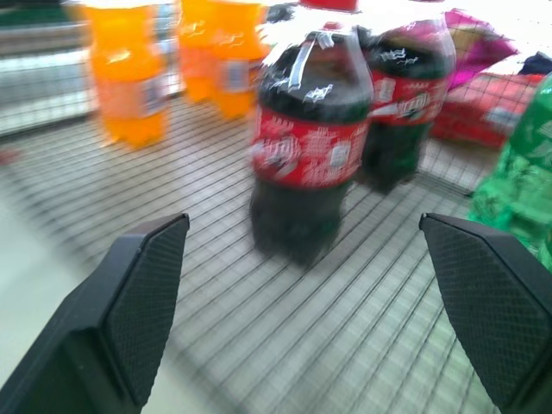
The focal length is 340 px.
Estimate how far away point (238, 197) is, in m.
0.27
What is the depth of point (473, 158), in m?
0.35
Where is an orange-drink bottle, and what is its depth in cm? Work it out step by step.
Location: (127, 65)
Opposite edges: (92, 76), (164, 68)
Size in the image = sqrt((164 - 92)**2 + (76 - 68)**2) = 72 px
Physical size ~ 5.6 cm
Depth = focal length * physical size / size in the image = 340 * 5.6 / 72 = 26.4 cm
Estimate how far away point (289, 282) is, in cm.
20.6
